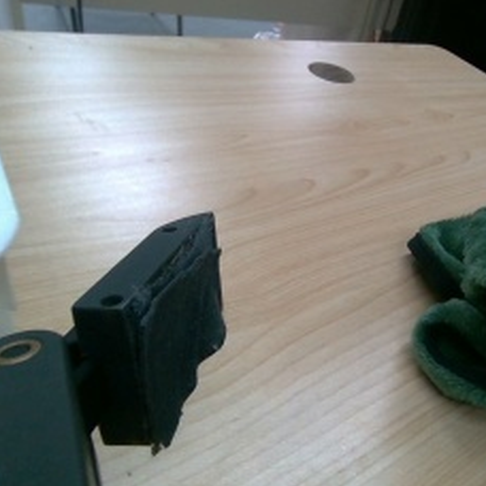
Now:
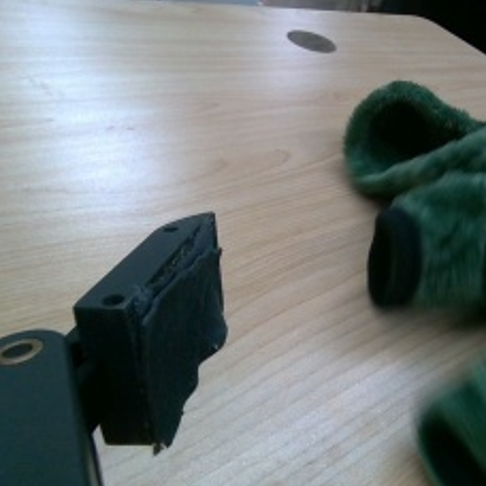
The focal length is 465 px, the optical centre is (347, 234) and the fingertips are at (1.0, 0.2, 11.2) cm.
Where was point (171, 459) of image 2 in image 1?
[216, 465]
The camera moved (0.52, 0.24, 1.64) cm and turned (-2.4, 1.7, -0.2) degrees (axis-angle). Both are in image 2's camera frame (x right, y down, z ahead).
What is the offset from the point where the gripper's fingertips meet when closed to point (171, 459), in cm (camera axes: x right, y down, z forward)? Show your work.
Match in image 1: (216, 465)
Lens distortion: small
With the camera's turn undone = (216, 465) rotated by (2.4, -1.7, 0.2) degrees = (203, 443)
Shift in x = 203 - 171 = 32 px
Pixels from centre = 203 - 347 = -144 px
Depth = (focal length × move right - pixels from centre × move ahead) / shift = (465 × 0.52 - (-144) × 1.64) / 32 = (241.8 - (-236.16)) / 32 = 477.96 / 32 = 14.9 cm
Right of the camera = (x - centre x) × depth / focal length = (171 - 347) × 14.9 / 465 = -5.6 cm
Down from the camera = (y - centre y) × depth / focal length = (459 - 234) × 14.9 / 465 = 7.2 cm
Offset = (right, down, depth) - fingertips = (-5.6, 7.2, 14.9) - (1.0, 0.2, 11.2) = (-6.6, 7.0, 3.7) cm
Is that point where the fingertips would close? no
